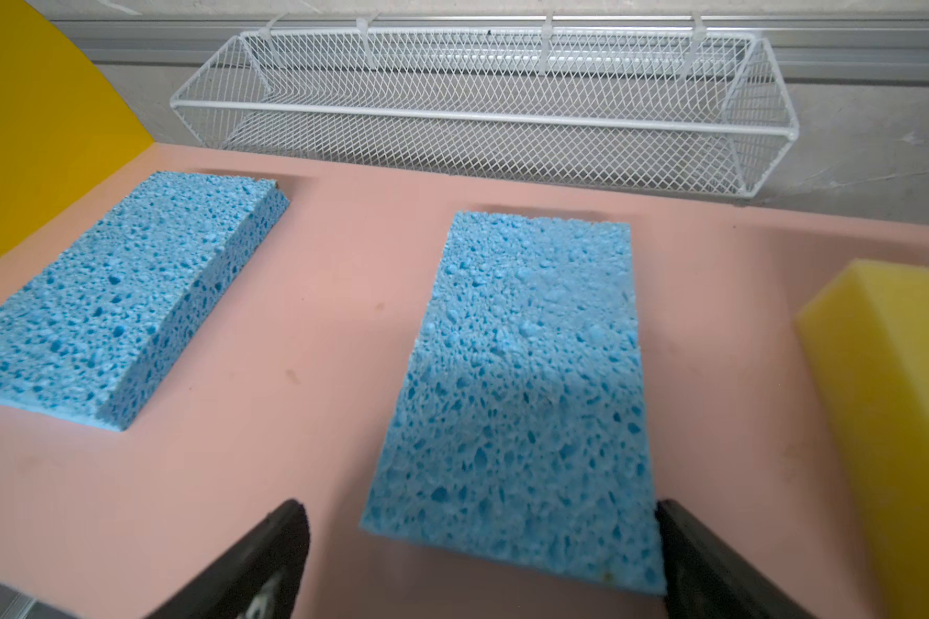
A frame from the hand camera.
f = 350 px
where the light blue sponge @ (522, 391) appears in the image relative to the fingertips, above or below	above
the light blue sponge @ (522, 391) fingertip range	1.3 in
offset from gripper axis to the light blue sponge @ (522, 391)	0.5 in right and 0.9 in up
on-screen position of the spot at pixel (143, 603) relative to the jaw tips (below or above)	below
